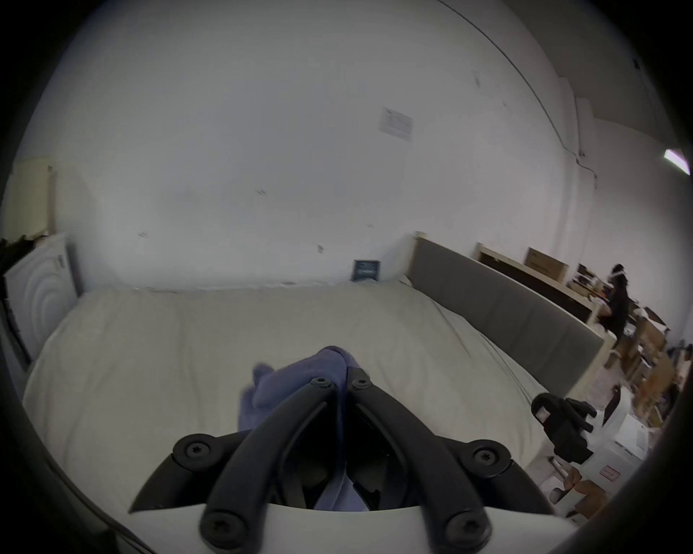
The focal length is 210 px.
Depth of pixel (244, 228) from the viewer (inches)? 35.6
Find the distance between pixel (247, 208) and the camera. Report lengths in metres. 0.870
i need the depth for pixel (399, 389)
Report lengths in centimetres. 52.6
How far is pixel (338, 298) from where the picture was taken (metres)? 0.989
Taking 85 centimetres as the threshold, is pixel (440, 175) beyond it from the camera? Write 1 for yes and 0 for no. 1
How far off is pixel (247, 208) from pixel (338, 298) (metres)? 0.623
